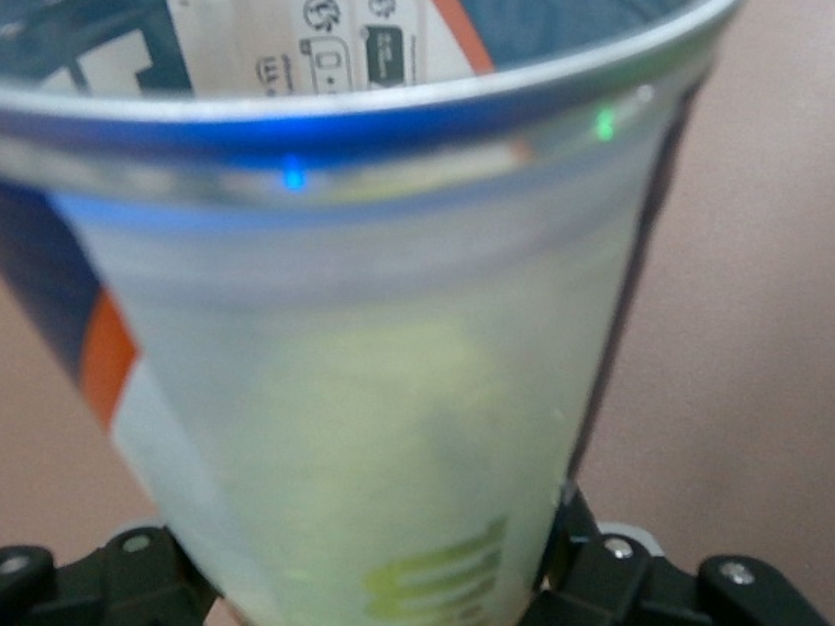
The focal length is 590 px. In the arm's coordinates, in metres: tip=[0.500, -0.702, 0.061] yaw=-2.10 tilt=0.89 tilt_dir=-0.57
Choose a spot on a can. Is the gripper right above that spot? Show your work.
Can: pixel (367, 212)
Spot straight below the gripper: (396, 576)
Gap right in the picture ≈ -0.001 m
Gap up in the picture ≈ -0.019 m (as if seen from straight overhead; perspective puts the point's pixel above the landing spot)
Picture right, in the arm's axes = (cos(yaw), sin(yaw)) = (cos(-2.10), sin(-2.10)) = (-0.505, -0.863)
Picture up, in the arm's axes = (-sin(yaw), cos(yaw)) = (0.863, -0.505)
Move = gap right * picture right + gap up * picture up = -0.001 * (-0.505, -0.863) + (-0.019) * (0.863, -0.505) = (-0.016, 0.010) m
Target = tip + move = (0.500, -0.702) + (-0.016, 0.010) = (0.484, -0.692) m
Distance to move = sqrt((-0.016)^2 + 0.010^2) = 0.019 m
Lined up (within 0.02 m)? 0.019 < 0.02, so yes
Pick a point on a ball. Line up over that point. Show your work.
Ball: pixel (397, 423)
Spot straight below the gripper: (396, 576)
Gap right in the picture ≈ 0.002 m
Gap up in the picture ≈ -0.031 m (as if seen from straight overhead; perspective puts the point's pixel above the landing spot)
Picture right, in the arm's axes = (cos(yaw), sin(yaw)) = (cos(-2.10), sin(-2.10)) = (-0.505, -0.863)
Picture up, in the arm's axes = (-sin(yaw), cos(yaw)) = (0.863, -0.505)
Move = gap right * picture right + gap up * picture up = 0.002 * (-0.505, -0.863) + (-0.031) * (0.863, -0.505) = (-0.028, 0.014) m
Target = tip + move = (0.500, -0.702) + (-0.028, 0.014) = (0.472, -0.688) m
Distance to move = sqrt((-0.028)^2 + 0.014^2) = 0.031 m
Lined up before moving (within 0.02 m)? 0.031 >= 0.02, so no
